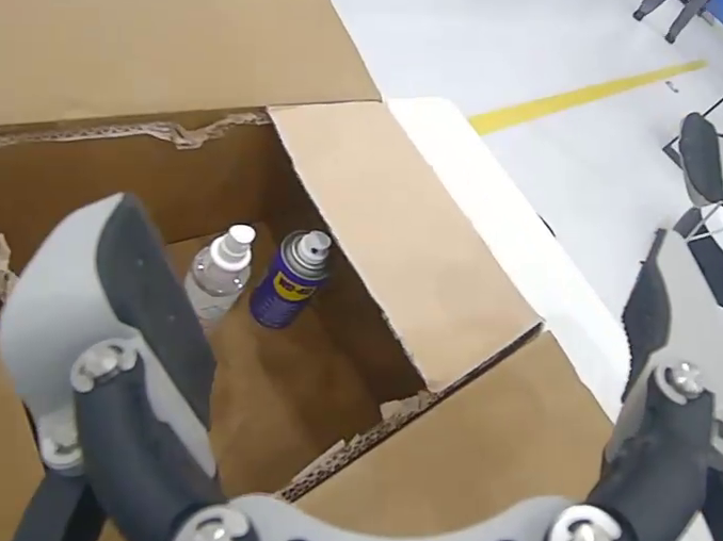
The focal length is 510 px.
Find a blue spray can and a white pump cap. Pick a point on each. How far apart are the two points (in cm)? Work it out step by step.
Blue spray can: pixel (291, 285), depth ≈ 38.5 cm
White pump cap: pixel (239, 238), depth ≈ 32.2 cm
Gap in the image plane ≈ 4.5 cm
Depth gap = 38.5 − 32.2 = 6.3 cm
Distance = √(gap in the image plane² + depth gap²) = √(4.5² + 6.3²) = 7.7 cm
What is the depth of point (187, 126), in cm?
33.5
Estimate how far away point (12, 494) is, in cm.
17.6
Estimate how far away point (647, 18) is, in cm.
453.8
